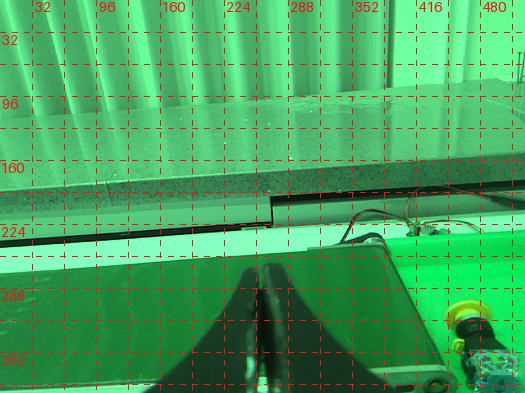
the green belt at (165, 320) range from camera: 32.4 cm
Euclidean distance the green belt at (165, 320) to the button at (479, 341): 25.2 cm
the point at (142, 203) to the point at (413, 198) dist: 39.1 cm
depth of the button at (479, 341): 32.7 cm
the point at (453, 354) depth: 35.6 cm
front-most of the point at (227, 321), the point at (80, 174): the point at (227, 321)
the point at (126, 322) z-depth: 32.5 cm
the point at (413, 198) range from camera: 58.5 cm
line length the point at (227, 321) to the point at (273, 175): 47.8 cm
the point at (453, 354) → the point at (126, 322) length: 28.1 cm
